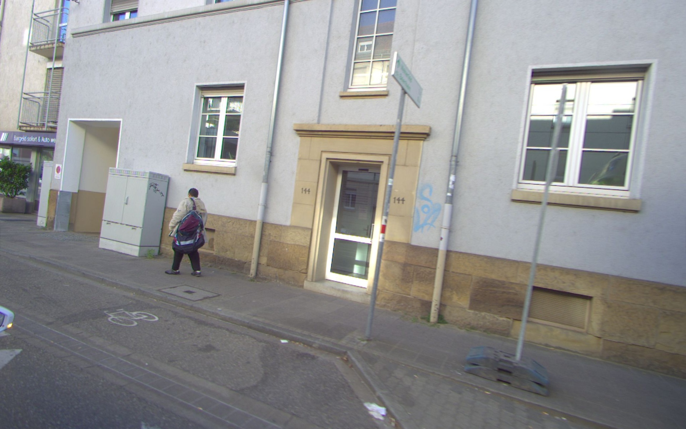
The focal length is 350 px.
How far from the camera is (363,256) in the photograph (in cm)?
817

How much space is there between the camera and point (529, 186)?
5366 mm

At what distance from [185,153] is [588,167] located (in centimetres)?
777

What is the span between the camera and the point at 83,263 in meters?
6.74

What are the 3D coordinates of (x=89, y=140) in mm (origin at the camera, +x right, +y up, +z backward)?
(-7632, 2412, -10569)

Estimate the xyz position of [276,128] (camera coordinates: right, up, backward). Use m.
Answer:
(-1.36, 1.82, -7.01)

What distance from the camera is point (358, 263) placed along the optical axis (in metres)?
8.22

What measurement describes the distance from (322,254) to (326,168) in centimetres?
157

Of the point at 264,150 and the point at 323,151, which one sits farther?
the point at 264,150

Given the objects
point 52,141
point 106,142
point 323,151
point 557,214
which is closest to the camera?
point 557,214

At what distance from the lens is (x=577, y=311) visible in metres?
5.00

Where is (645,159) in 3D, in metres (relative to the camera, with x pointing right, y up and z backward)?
(3.95, 0.82, -4.62)

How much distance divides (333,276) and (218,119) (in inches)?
185

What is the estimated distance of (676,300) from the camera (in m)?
4.42

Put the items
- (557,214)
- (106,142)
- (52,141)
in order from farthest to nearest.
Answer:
(52,141)
(106,142)
(557,214)

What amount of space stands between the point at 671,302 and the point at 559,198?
1.78 m

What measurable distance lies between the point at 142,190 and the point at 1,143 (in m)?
10.4

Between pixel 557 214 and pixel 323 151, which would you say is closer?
pixel 557 214

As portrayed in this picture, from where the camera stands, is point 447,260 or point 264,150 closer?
point 447,260

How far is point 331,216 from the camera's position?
6.86 m

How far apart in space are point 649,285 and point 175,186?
873 centimetres

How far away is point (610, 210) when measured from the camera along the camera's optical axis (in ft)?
15.6

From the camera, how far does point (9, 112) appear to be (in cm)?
1406
